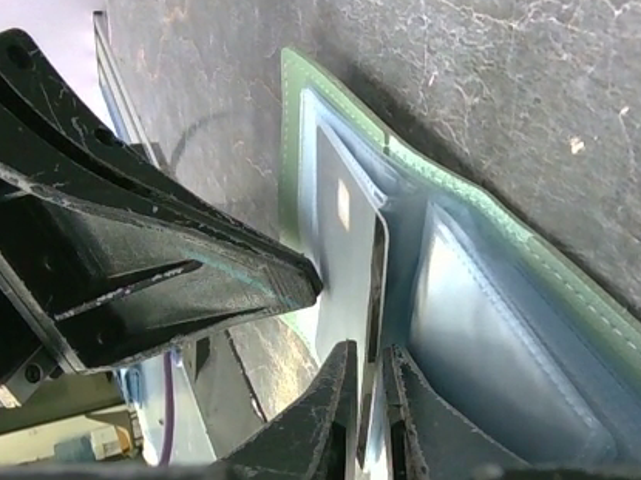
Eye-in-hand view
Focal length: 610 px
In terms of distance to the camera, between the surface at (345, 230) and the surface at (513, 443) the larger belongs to the surface at (345, 230).
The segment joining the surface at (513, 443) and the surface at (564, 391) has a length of 1.9 cm.
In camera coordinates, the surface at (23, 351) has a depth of 19.6 cm.
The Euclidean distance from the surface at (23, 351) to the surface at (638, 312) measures 17.9 cm.
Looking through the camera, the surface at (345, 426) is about 9.5 cm away.
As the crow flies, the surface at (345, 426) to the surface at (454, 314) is 3.7 cm.
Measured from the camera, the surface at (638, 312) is 9.2 cm away.
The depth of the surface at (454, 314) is 12.0 cm.
